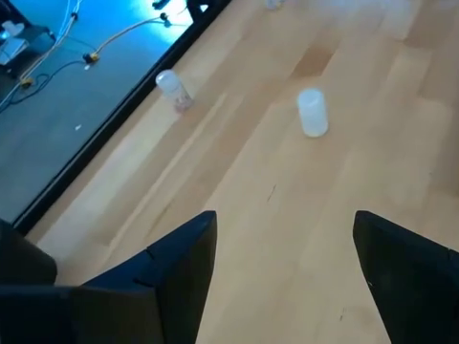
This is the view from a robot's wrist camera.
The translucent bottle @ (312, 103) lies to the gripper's right.
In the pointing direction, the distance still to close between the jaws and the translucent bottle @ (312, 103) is 28 cm.
